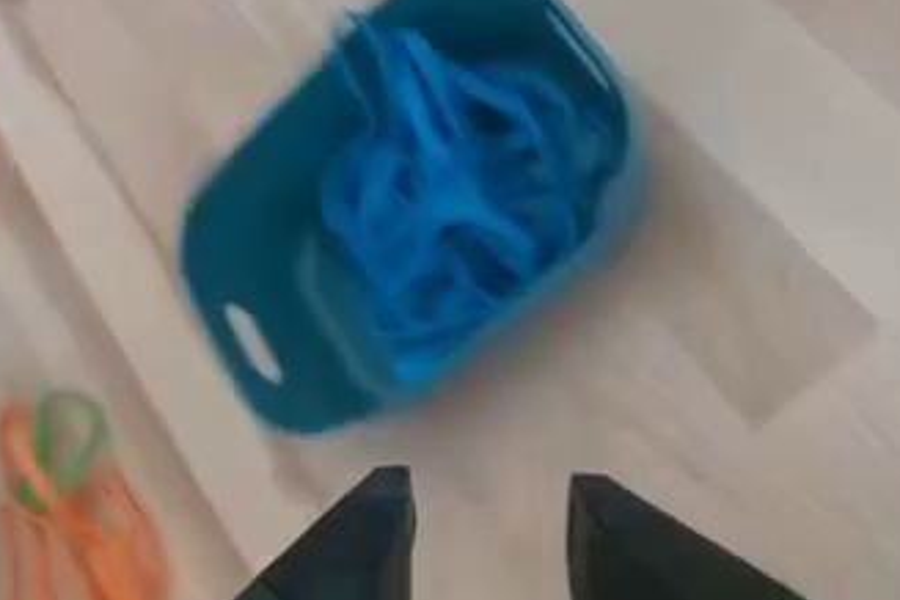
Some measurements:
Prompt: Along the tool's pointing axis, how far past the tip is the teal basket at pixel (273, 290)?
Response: 23.4 cm

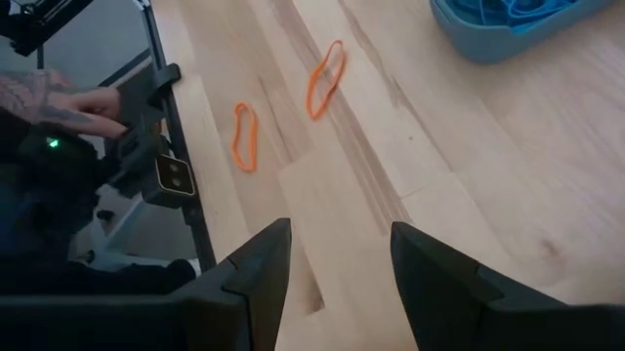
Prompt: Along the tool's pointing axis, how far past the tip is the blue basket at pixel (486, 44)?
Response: 15.3 cm

